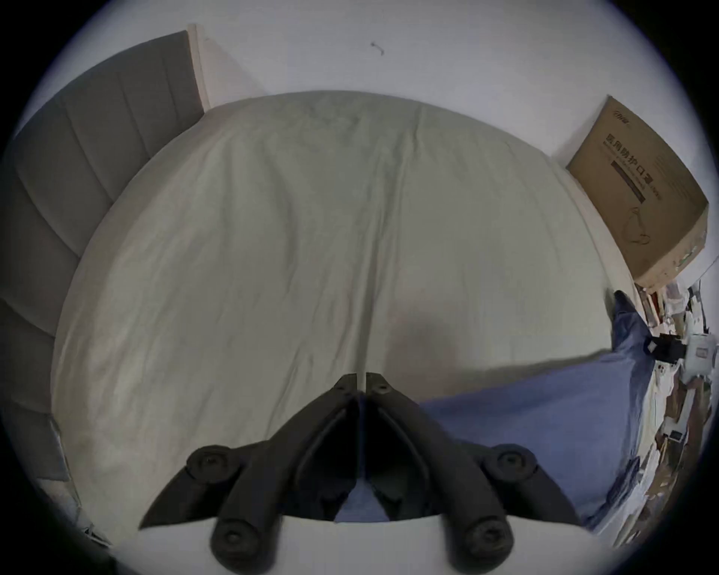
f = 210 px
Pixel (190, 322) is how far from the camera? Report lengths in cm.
~14.8 cm
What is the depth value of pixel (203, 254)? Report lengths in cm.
~17.8 cm
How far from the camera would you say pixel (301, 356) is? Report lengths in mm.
~149 mm
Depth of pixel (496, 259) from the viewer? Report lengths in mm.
~209 mm
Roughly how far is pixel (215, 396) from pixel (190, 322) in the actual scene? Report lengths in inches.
~2.7 in
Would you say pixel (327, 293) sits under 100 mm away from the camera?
no
